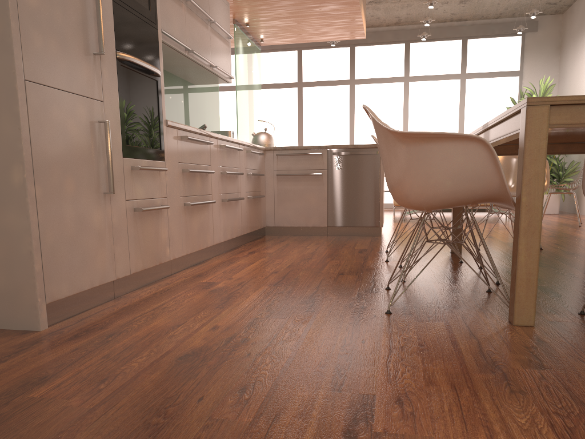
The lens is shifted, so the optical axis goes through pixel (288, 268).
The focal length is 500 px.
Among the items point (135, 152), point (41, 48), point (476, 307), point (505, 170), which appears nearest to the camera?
point (41, 48)

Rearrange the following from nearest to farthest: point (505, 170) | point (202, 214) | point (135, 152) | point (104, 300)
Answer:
point (104, 300) → point (135, 152) → point (202, 214) → point (505, 170)

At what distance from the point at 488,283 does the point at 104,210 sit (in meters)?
1.82

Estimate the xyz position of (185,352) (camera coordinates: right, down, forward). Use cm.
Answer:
(-33, 27, 161)

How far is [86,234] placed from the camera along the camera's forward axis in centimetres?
214

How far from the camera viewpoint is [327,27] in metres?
6.85

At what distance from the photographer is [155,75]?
2.74m

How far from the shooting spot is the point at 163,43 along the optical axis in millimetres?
3607

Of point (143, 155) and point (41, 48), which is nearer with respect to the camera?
point (41, 48)

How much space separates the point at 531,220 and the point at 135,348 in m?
1.45

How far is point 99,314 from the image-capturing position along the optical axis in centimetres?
212

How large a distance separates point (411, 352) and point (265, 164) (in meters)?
3.84

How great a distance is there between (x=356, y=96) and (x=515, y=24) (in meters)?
3.01

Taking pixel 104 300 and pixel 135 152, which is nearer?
pixel 104 300

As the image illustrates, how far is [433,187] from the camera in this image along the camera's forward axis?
77.6 inches

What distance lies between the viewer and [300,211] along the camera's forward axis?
16.9 ft

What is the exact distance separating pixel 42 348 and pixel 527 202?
1.74 meters

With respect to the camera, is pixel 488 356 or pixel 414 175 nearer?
pixel 488 356

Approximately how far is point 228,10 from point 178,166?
264 centimetres

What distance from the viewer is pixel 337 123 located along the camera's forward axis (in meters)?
9.89

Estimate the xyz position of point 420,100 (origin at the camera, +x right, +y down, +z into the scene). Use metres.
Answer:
(2.48, -3.16, 9.52)

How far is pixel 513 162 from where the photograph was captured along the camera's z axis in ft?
14.0

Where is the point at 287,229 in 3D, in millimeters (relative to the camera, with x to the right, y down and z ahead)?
(-12, -403, 5218)
